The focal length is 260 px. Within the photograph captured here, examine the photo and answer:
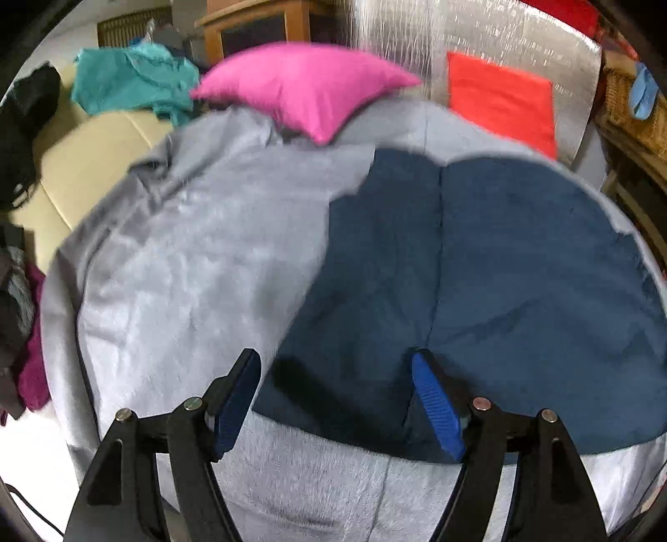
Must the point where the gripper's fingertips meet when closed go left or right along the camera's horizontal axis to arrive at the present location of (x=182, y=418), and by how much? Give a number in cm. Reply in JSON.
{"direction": "left", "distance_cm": 4.7}

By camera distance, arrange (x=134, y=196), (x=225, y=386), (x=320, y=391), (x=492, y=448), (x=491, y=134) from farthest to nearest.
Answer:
(x=491, y=134)
(x=134, y=196)
(x=320, y=391)
(x=225, y=386)
(x=492, y=448)

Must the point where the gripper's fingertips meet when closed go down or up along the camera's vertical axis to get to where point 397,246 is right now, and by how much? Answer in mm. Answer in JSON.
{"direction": "up", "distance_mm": 59}

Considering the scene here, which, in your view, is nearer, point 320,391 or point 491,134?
point 320,391

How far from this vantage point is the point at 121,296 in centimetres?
22.3

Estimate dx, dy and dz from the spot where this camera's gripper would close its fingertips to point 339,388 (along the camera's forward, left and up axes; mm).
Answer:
(-20, -3, -12)

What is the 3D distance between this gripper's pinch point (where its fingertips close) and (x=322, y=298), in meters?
0.031

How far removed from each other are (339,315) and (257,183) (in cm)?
28.0

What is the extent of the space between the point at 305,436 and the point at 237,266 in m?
0.164

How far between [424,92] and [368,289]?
37.84 inches

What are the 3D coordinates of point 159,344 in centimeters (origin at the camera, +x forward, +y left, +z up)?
(18.9, 15.7, -5.3)

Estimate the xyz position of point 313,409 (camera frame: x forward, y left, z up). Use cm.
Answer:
(10.9, 0.9, -5.7)

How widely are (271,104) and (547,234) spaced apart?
445mm

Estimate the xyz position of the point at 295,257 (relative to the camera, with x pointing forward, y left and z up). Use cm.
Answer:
(23.6, 3.5, 2.7)

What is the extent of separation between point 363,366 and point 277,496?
11.2cm

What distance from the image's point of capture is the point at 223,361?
0.178 m

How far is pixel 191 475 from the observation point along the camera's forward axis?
4.2 centimetres

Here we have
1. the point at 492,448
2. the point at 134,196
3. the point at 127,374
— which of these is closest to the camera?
the point at 492,448

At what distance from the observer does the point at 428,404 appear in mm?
85

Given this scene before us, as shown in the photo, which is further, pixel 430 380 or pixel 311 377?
pixel 311 377

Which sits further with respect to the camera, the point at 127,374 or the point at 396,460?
the point at 127,374

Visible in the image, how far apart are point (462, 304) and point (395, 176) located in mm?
142

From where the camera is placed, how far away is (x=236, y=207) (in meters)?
0.299

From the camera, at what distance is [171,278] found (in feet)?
0.769

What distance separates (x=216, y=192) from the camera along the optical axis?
336 mm

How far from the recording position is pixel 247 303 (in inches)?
8.15

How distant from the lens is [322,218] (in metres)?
0.271
